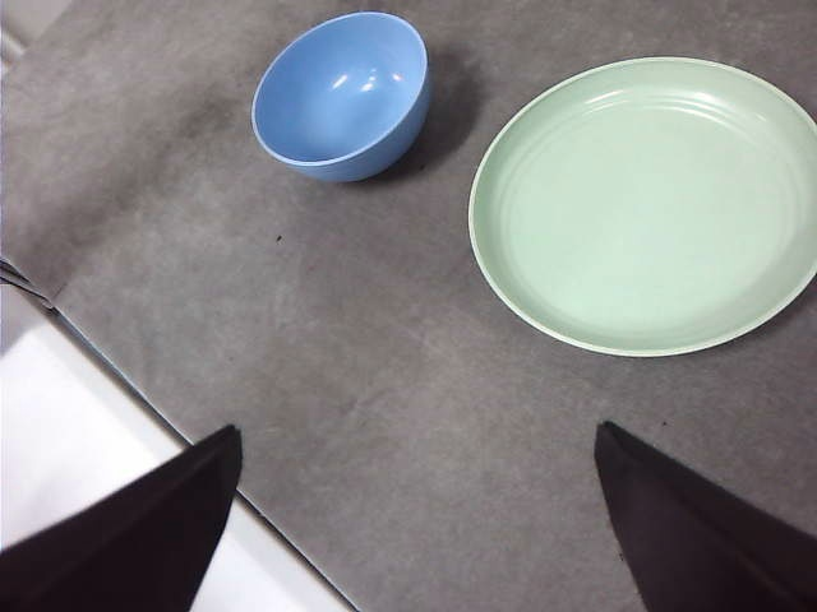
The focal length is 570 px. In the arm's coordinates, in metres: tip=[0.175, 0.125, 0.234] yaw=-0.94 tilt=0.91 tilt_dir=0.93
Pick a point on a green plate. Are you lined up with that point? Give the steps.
Green plate: pixel (650, 204)
Where the gripper would land if it went straight down: (560, 542)
Error right in the picture: about 0.076 m
Error up in the picture: about 0.190 m
Picture right, in the arm's axes = (cos(yaw), sin(yaw)) = (cos(-0.94), sin(-0.94)) = (0.590, -0.808)
Picture up, in the arm's axes = (-sin(yaw), cos(yaw)) = (0.808, 0.590)
Move = error right * picture right + error up * picture up = 0.076 * (0.590, -0.808) + 0.190 * (0.808, 0.590) = (0.198, 0.051) m
Target = tip + move = (0.175, 0.125) + (0.198, 0.051) = (0.373, 0.176) m
Distance to move = sqrt(0.198^2 + 0.051^2) = 0.204 m
Lined up (within 0.02 m)? 0.204 >= 0.02, so no
